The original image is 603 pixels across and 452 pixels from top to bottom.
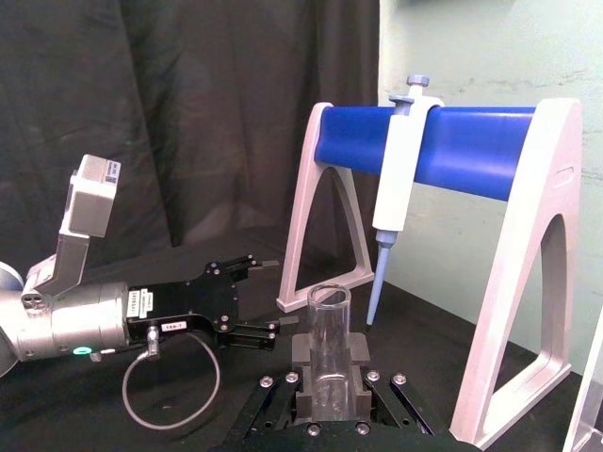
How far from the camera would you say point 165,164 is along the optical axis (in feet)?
2.33

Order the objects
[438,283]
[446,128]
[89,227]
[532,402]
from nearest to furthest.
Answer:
[89,227] → [446,128] → [532,402] → [438,283]

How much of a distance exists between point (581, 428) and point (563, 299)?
0.10 meters

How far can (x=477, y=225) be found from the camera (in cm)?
75.5

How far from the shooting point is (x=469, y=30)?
0.66 metres

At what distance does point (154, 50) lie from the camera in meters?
0.64

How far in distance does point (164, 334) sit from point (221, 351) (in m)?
0.13

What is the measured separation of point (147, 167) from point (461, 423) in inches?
24.85

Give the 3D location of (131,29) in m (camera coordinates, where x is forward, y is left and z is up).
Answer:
(0.608, 0.280, 0.326)

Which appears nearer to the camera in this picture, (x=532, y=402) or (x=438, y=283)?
(x=532, y=402)

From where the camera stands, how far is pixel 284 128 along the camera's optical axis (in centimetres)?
80.8

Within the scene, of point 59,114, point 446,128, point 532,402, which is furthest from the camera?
point 59,114

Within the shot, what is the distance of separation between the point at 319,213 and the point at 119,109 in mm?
491

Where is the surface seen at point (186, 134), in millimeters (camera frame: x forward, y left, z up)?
(718, 222, 180)

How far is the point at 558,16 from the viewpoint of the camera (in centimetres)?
55.5

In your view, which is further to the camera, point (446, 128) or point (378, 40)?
point (378, 40)

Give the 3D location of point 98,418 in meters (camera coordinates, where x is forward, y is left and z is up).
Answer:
(0.359, 0.198, -0.188)

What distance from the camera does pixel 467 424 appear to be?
29.9 cm

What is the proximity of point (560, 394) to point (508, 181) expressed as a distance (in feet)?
0.79

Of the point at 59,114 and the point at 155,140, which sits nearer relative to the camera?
the point at 59,114

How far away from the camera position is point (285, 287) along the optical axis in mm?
530

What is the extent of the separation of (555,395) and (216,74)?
711 mm

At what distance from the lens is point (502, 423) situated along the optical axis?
1.054ft
